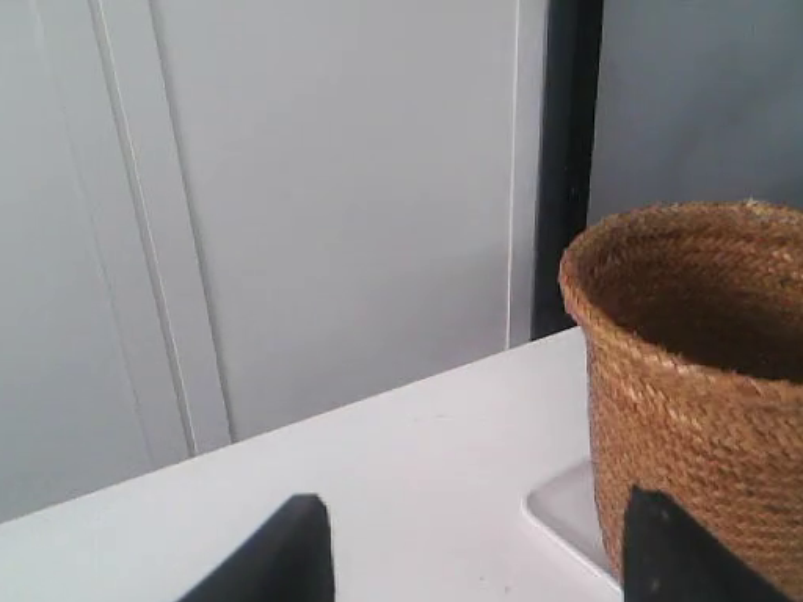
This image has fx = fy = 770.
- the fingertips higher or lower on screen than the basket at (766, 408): lower
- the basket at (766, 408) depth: 16.2 inches
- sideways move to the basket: 6.2 inches right
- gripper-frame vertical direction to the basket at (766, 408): down
